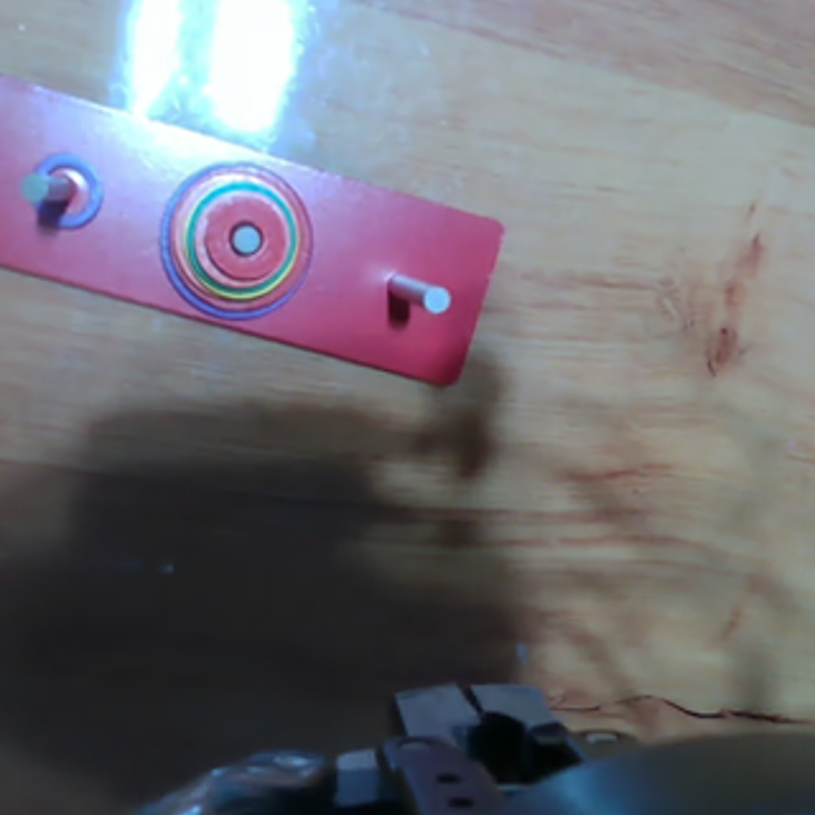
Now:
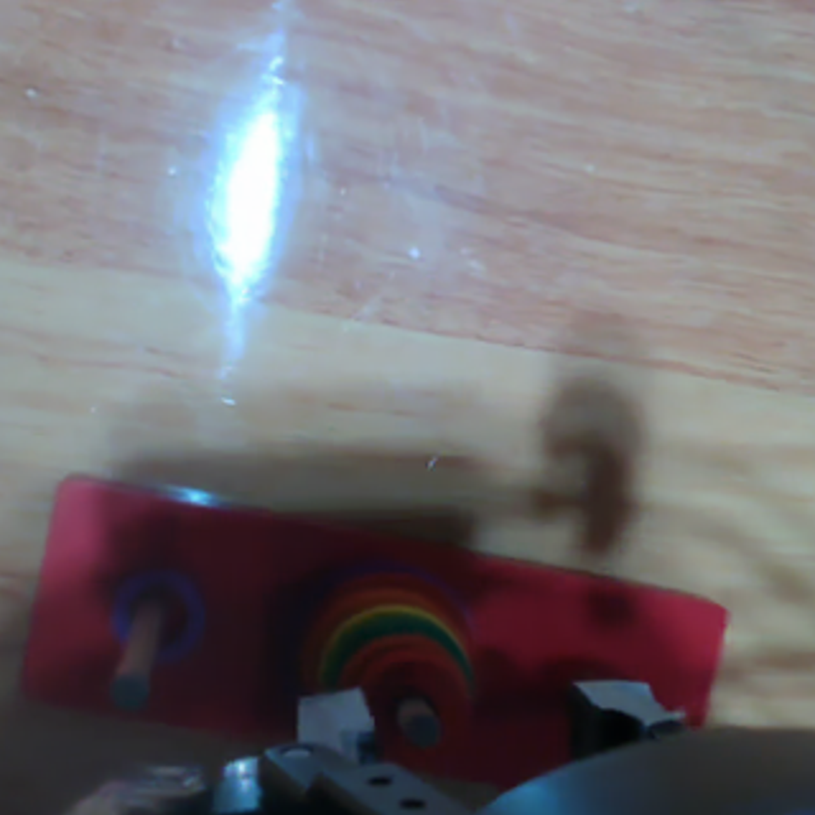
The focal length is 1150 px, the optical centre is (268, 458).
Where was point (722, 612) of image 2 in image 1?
[500, 230]
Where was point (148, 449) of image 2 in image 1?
[64, 65]
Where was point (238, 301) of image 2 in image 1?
out of view
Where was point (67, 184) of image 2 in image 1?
out of view
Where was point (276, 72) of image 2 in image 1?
out of view
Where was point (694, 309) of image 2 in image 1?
out of view
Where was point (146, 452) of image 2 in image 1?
[62, 67]
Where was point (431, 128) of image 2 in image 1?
out of view
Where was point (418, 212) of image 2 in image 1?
out of view
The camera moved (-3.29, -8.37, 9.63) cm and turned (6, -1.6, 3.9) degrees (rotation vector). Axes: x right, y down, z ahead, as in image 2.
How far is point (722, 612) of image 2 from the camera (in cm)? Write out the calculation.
In image 1: (500, 230)
Lens distortion: small
Corrected for the turn = (500, 230) rotated by (-6, 1.6, -3.9) degrees = (518, 336)
Parallax in y = 336 - 612 = -276 px
Pixels from centre = 336 - 458 = -122 px
Depth = (focal length * move down - pixels from centre * move ahead) / parallax = (1150 * (-8.37) - (-122) * 9.63) / (-276) = (-9625.5 - (-1174.86)) / (-276) = -8450.64 / (-276) = 30.6 cm
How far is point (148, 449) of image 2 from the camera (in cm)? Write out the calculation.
In image 1: (64, 65)
Lens distortion: small
Corrected for the turn = (64, 65) rotated by (-6, 1.6, -3.9) degrees = (81, 210)
Parallax in y = 210 - 449 = -239 px
Pixels from centre = 210 - 458 = -248 px
Depth = (focal length * move down - pixels from centre * move ahead) / parallax = (1150 * (-8.37) - (-248) * 9.63) / (-239) = (-9625.5 - (-2388.24)) / (-239) = -7237.26 / (-239) = 30.3 cm
